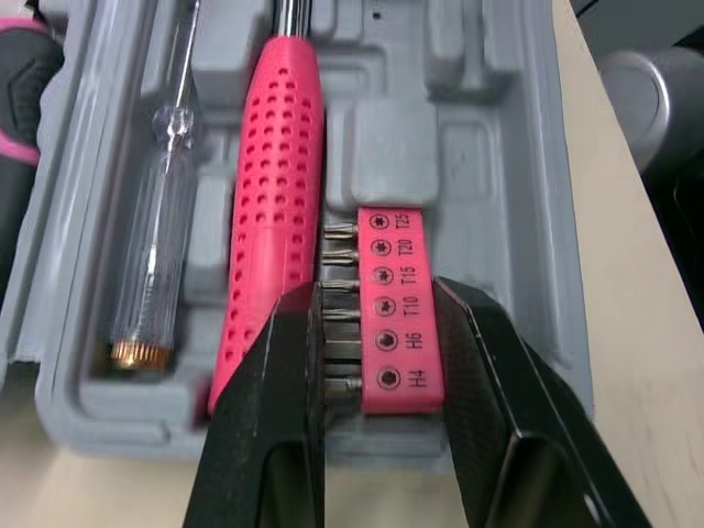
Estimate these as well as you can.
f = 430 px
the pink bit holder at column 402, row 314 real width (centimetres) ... 1.6
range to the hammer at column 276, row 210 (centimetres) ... 10.1
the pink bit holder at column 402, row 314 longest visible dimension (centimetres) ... 4.7
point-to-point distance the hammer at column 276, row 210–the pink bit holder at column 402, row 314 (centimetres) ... 3.8
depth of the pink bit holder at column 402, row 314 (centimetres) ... 9.1
